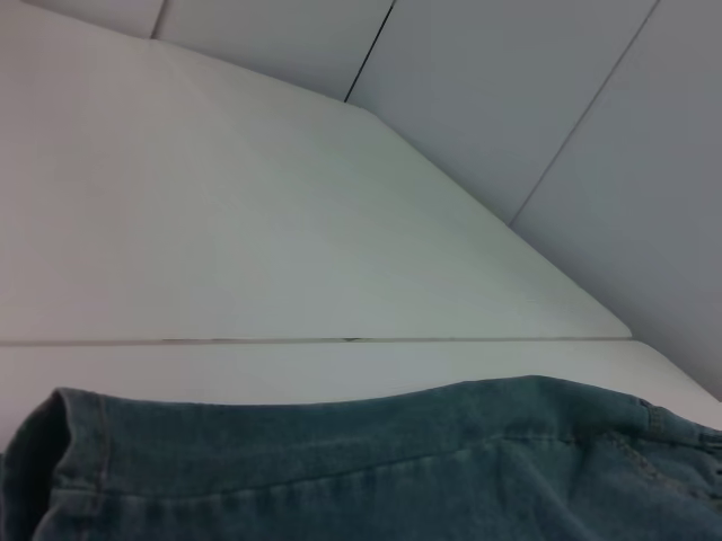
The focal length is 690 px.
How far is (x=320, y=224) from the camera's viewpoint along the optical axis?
2.062 feet

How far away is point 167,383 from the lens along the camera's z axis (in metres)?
0.350

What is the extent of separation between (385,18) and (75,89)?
2.184 feet

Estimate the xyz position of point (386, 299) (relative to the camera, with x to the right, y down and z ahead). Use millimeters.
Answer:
(27, 20, 561)

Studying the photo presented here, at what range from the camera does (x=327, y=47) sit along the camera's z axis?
1.100 meters

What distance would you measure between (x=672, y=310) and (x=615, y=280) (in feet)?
0.255

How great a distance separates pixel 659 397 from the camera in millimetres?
676

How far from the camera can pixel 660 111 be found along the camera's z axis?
849 millimetres

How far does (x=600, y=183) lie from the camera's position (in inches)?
35.21

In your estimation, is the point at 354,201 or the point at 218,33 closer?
the point at 354,201

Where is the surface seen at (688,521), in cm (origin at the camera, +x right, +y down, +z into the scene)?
(21.7, 16.1, 45.0)

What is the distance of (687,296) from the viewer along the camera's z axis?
81.4 centimetres

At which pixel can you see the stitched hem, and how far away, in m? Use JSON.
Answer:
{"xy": [86, 451], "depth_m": 0.251}

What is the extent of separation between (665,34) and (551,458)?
0.630 metres

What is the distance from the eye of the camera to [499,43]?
3.319 ft

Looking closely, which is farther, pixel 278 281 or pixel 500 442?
pixel 278 281

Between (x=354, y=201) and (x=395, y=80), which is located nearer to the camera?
(x=354, y=201)

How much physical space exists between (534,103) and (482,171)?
0.119m
